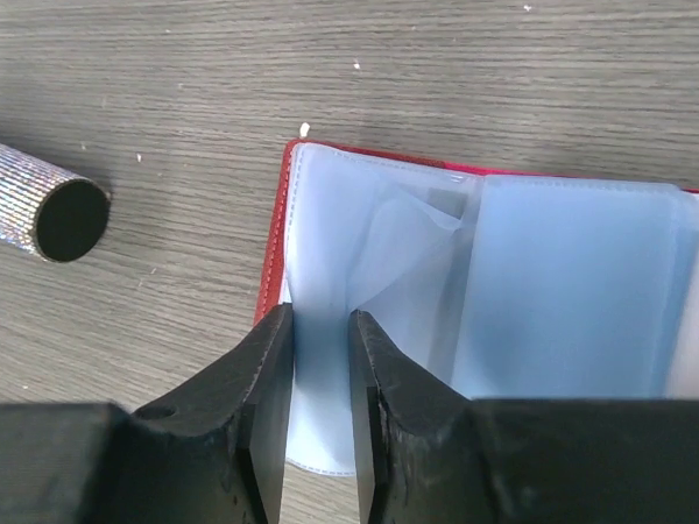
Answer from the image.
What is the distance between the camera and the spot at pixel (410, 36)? 16.9 centimeters or so.
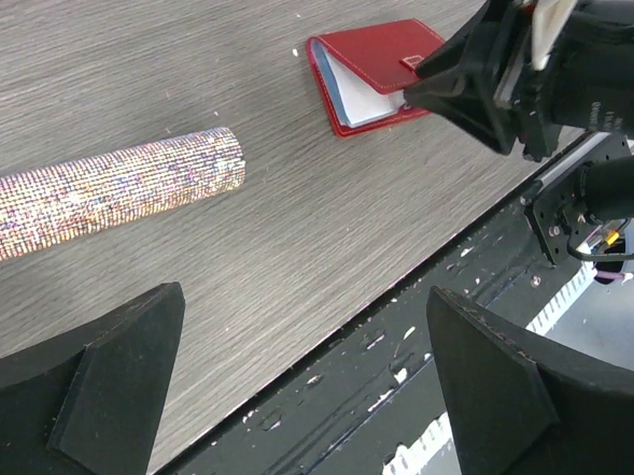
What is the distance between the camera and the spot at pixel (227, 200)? 30.3 centimeters or so.
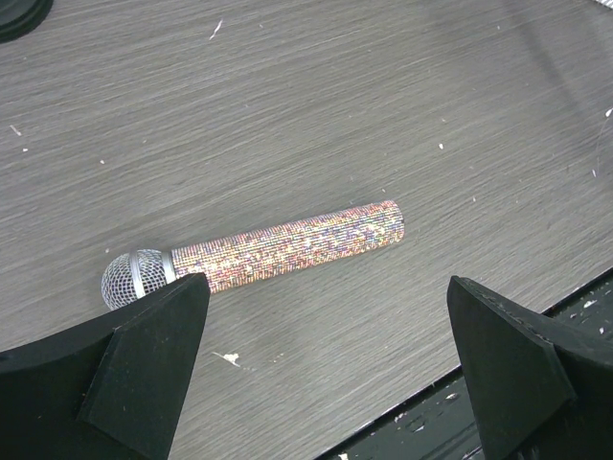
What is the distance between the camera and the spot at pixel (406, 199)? 38.4 centimeters or so.
